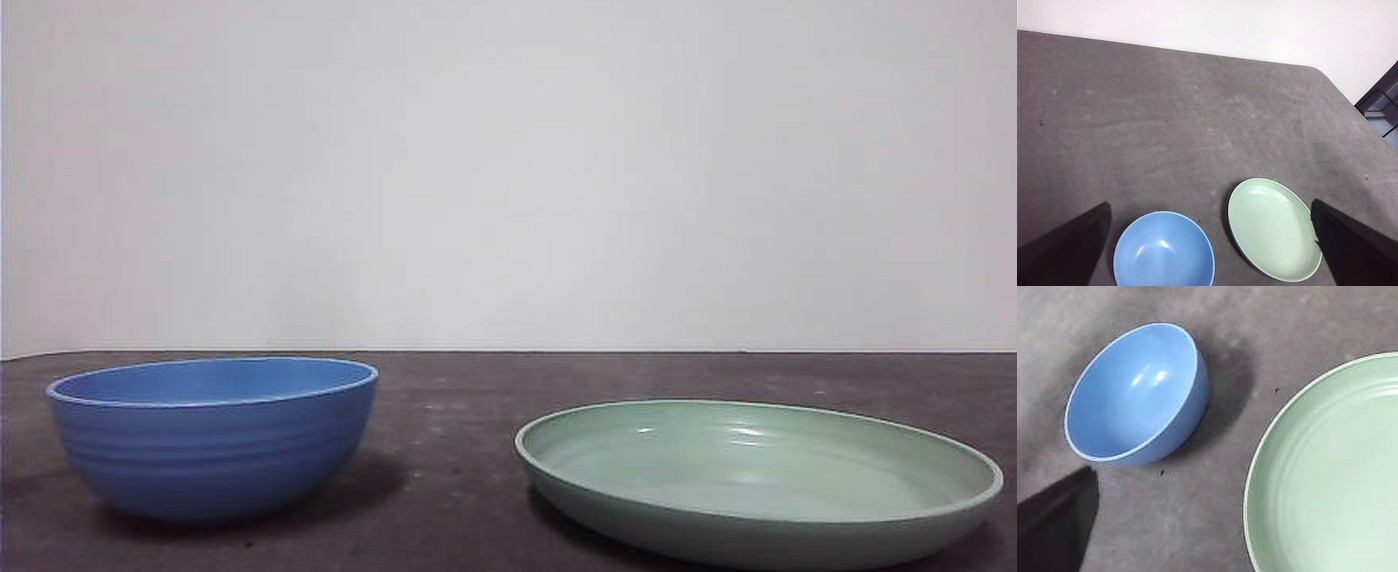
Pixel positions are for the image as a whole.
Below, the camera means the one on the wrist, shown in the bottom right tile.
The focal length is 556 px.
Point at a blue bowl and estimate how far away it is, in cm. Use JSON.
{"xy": [1137, 394], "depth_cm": 53.5}
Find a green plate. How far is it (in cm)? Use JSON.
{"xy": [1393, 499], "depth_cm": 37.1}
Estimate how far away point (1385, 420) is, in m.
0.405
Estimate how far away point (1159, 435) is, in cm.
43.7
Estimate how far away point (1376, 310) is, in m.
0.476
